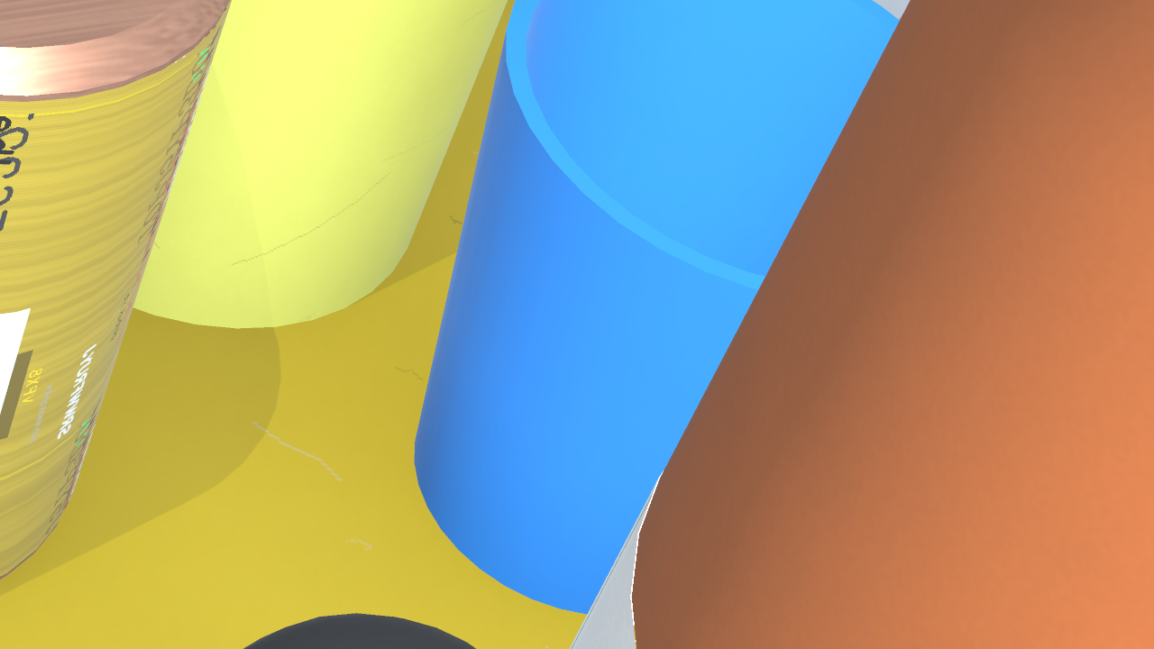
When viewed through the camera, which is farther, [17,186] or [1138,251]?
[17,186]

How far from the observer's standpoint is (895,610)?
0.229 meters

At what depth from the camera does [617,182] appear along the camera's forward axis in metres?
0.487

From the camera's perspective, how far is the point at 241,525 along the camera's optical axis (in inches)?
18.38

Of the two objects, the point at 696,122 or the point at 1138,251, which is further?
the point at 696,122

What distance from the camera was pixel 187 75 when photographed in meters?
0.381

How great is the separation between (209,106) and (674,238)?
0.267ft

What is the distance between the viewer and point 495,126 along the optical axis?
43.3 cm

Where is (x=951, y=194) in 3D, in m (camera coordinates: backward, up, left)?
(-0.217, 0.009, -0.027)

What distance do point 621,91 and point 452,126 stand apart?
0.034m

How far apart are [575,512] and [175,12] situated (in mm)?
117

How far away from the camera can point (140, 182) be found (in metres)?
0.390

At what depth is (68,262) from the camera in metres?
0.389

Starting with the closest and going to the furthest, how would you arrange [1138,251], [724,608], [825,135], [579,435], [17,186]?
[1138,251] < [724,608] < [17,186] < [579,435] < [825,135]

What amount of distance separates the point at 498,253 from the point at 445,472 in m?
0.049

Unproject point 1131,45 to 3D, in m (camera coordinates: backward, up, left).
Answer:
(-0.203, 0.019, -0.037)

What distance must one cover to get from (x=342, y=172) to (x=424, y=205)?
0.039m

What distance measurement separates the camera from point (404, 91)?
18.43 inches

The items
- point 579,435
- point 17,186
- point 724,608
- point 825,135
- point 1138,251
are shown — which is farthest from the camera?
point 825,135

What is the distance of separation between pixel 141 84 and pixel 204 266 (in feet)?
0.375

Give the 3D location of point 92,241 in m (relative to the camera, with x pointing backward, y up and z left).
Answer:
(-0.390, 0.011, 0.062)

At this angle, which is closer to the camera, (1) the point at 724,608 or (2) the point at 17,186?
(1) the point at 724,608

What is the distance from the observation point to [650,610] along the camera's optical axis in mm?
263
